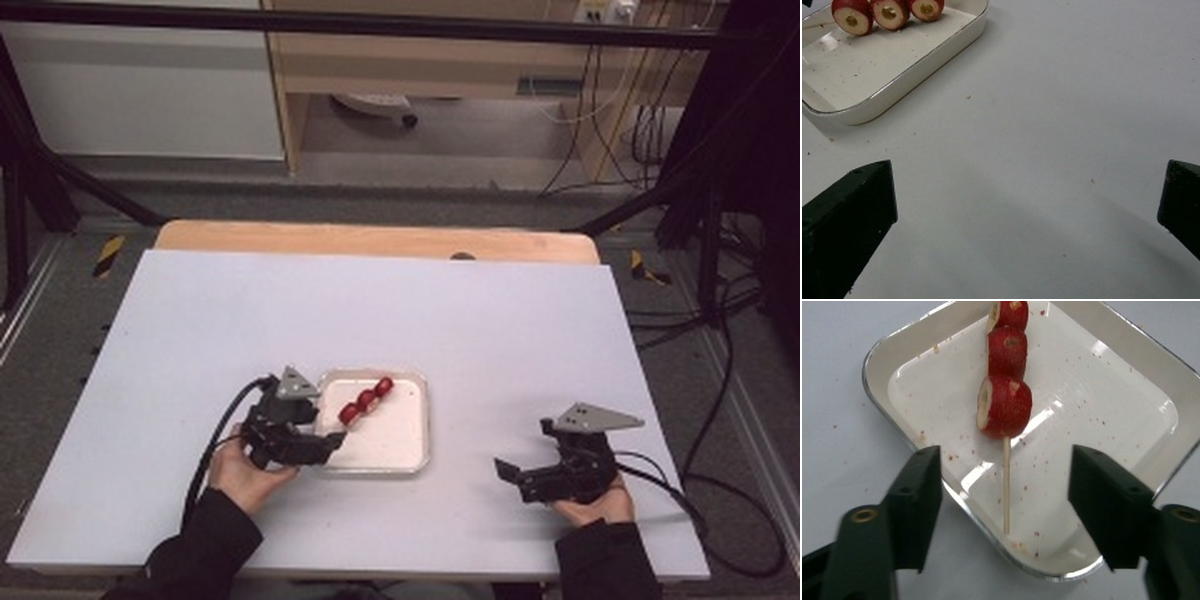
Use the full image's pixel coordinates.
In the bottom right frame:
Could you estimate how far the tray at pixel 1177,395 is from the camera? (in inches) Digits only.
6.7
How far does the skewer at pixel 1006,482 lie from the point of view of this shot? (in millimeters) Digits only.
127
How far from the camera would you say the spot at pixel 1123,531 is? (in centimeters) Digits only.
7.3
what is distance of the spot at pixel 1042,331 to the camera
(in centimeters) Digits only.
18.0
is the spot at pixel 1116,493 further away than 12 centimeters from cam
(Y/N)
N
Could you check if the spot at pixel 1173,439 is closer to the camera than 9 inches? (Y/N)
Y
